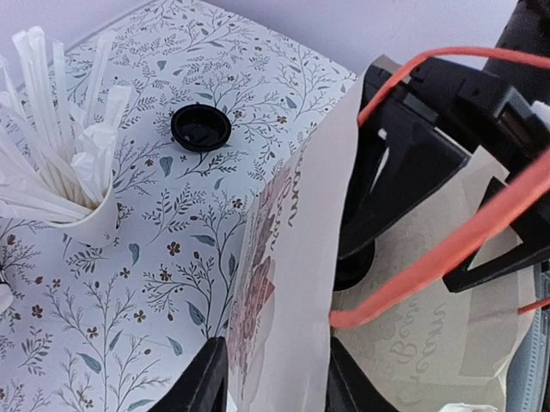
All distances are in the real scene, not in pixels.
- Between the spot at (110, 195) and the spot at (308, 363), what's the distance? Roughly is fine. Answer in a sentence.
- I get 0.24 m.
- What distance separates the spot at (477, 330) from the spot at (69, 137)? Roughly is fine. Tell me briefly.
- Looks like 0.37 m.
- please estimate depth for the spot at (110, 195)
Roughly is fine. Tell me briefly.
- Close to 0.25 m.
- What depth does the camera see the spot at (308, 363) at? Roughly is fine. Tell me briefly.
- Roughly 0.08 m.
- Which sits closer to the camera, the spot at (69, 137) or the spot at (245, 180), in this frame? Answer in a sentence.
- The spot at (69, 137) is closer.
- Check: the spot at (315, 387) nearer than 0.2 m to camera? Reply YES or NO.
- YES
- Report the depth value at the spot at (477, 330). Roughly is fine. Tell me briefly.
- Approximately 0.14 m.
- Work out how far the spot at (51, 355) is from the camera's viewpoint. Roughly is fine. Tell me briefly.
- 0.24 m or so.
